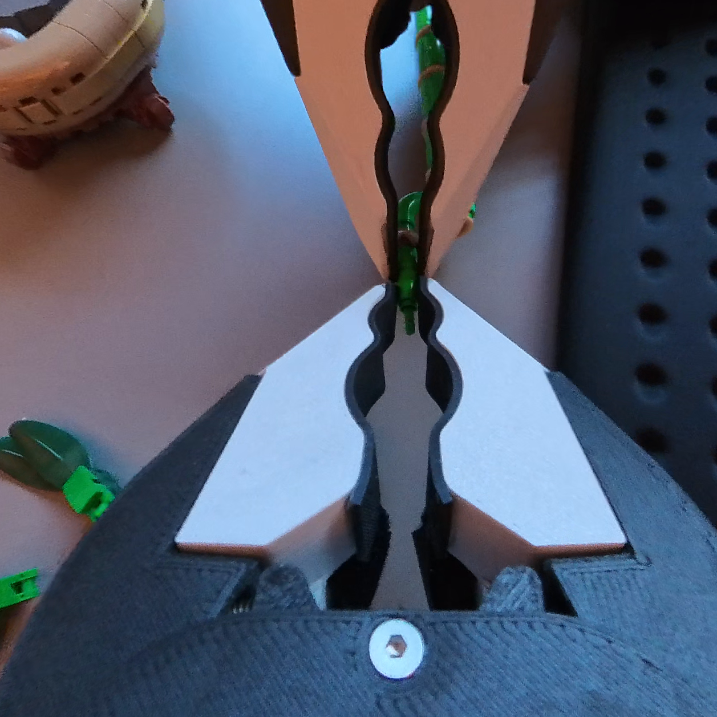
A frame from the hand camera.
(1) i need the depth for pixel (19,515)
Options: 3.3 in | 2.3 in | 4.8 in | 7.1 in
Solution: 7.1 in
(2) Out of pixel (339,109) and pixel (697,105), which is closer in?
Options: pixel (339,109) | pixel (697,105)
Solution: pixel (339,109)
(3) Estimate how far from the lens pixel (76,445) is.
Options: 15.8 in | 10.5 in | 6.9 in | 23.9 in
Solution: 6.9 in
(4) need distance pixel (697,105) to pixel (339,109)
Options: 5.9 in | 2.8 in | 1.3 in | 12.5 in
Solution: 5.9 in
(5) How much distance separates the camera from pixel (546,333)?
Options: 11.4 in | 6.6 in
Solution: 6.6 in
